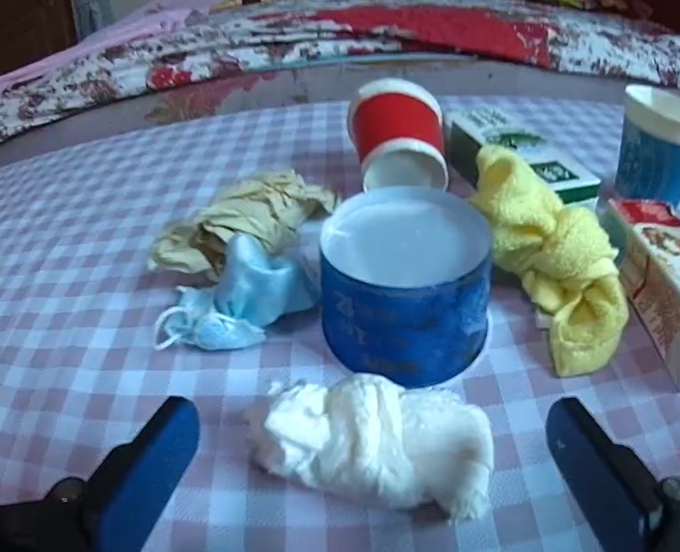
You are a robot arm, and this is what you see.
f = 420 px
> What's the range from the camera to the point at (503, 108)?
396 millimeters
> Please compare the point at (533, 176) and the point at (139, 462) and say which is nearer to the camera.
The point at (139, 462)
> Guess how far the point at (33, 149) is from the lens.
485 millimeters
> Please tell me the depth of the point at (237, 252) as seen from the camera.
159 millimeters
